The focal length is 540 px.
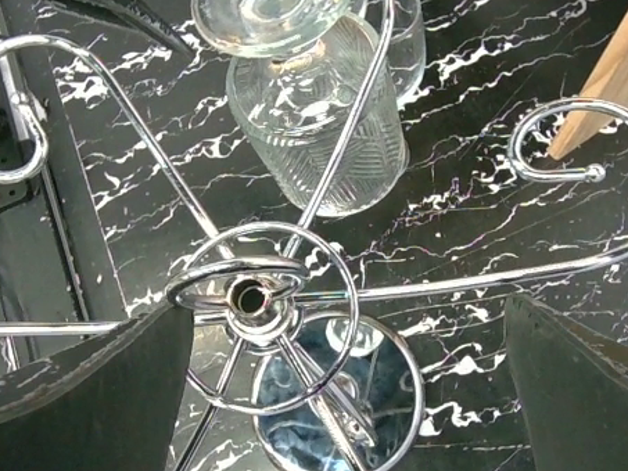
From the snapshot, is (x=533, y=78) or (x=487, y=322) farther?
(x=533, y=78)

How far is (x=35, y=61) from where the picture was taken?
627mm

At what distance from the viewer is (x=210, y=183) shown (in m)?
0.545

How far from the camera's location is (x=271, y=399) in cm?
44.3

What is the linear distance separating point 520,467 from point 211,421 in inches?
10.08

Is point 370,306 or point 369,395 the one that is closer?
point 369,395

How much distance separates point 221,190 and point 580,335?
1.521 ft

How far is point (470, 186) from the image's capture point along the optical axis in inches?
20.32

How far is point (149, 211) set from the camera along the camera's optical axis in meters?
0.541

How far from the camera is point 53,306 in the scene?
51.3 centimetres

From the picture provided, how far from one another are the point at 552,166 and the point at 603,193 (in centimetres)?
5.4

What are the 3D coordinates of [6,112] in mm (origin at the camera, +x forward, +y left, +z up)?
(587, 319, 127)

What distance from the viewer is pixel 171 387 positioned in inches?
5.16

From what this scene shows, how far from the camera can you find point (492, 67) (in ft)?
1.842

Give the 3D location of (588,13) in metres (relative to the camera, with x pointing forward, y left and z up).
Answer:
(0.575, -0.303, 0.246)

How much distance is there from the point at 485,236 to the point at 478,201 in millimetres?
36

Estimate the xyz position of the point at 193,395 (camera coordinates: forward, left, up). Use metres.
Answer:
(0.473, 0.103, -0.137)

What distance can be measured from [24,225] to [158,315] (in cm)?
48.6

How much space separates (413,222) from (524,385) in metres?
0.388

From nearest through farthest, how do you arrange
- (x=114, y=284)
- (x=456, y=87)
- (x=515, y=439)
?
(x=515, y=439) < (x=114, y=284) < (x=456, y=87)

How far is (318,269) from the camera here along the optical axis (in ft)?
1.647

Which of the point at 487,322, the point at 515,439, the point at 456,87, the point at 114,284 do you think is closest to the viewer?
the point at 515,439
